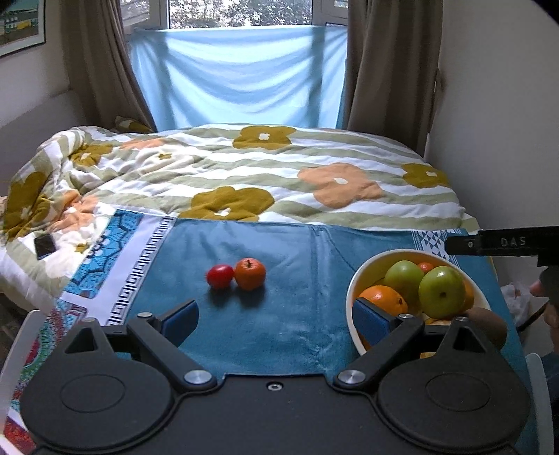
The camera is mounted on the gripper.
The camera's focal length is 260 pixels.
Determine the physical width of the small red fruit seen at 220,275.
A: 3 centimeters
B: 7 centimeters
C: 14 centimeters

A: 3 centimeters

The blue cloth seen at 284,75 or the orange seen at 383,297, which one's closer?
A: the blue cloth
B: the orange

B: the orange

